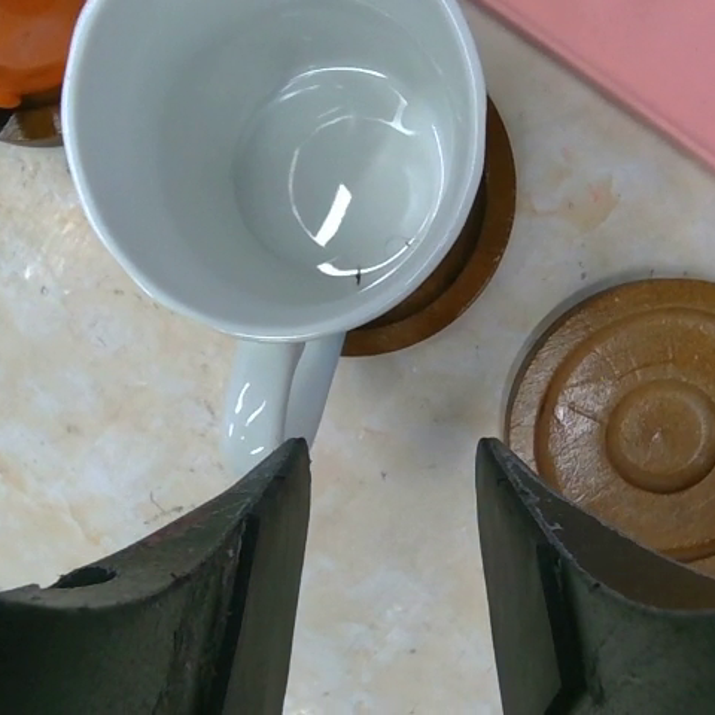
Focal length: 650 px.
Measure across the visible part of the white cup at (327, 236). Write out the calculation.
Real size ~ 7.3 cm
Endpoints: (100, 236), (456, 236)
Apparent size = 456 - 100 = 356 px
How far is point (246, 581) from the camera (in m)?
0.09
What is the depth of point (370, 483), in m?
0.24
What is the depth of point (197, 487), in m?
0.24
